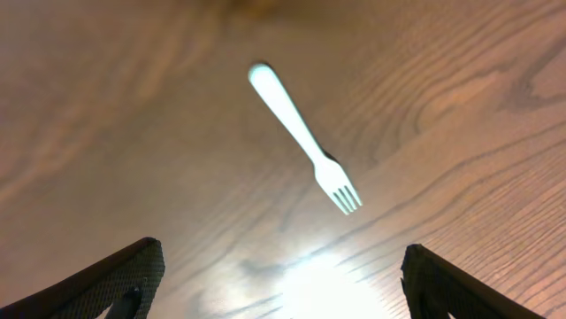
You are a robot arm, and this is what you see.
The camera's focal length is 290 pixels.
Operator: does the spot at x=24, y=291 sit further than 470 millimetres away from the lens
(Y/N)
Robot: N
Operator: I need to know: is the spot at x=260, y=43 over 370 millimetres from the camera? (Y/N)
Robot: N
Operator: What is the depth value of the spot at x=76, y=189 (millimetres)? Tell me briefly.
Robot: Depth: 272 millimetres.
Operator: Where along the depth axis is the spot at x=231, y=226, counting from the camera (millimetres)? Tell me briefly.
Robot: Somewhere near 281 millimetres.
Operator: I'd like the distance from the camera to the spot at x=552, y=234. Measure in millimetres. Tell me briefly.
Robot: I'd estimate 293 millimetres.
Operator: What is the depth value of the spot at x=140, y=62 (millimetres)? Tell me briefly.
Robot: Somewhere near 259 millimetres.
